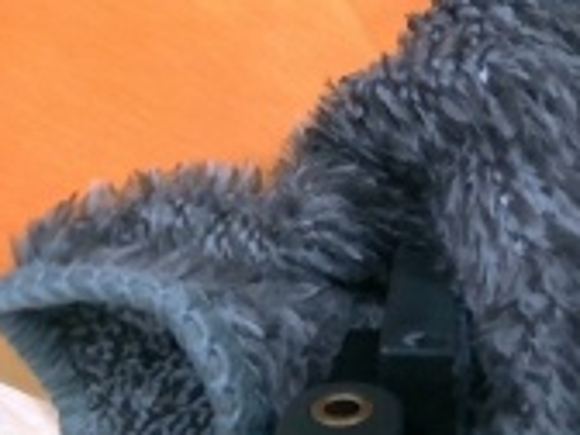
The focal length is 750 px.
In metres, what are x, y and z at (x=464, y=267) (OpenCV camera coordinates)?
(0.020, 0.006, 0.083)

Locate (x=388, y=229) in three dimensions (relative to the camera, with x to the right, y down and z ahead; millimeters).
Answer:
(13, 2, 95)

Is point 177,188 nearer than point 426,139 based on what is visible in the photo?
No

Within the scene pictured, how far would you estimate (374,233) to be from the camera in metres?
0.10

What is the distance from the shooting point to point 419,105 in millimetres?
87

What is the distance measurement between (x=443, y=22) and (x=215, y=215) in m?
0.04

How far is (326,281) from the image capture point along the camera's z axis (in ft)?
0.32

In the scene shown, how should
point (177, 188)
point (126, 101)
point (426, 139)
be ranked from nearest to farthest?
1. point (426, 139)
2. point (177, 188)
3. point (126, 101)

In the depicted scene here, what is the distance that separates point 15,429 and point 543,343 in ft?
0.42

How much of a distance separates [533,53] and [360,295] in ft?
0.13

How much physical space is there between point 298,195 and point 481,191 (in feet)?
0.08

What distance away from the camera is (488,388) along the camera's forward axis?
0.08 m

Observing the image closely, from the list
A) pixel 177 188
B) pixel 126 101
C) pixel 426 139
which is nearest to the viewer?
pixel 426 139

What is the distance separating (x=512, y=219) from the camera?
8.0 cm

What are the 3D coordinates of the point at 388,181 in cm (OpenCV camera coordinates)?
(1.2, -0.4, 9.2)

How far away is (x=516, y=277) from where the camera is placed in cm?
7.9

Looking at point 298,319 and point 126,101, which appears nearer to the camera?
point 298,319

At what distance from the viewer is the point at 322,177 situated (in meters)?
0.10

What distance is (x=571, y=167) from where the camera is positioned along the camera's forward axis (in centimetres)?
8.0

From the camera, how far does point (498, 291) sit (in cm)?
7.9

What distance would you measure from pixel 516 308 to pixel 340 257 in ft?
0.09

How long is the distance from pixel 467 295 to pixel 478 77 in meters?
0.03

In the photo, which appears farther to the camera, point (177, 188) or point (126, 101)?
point (126, 101)
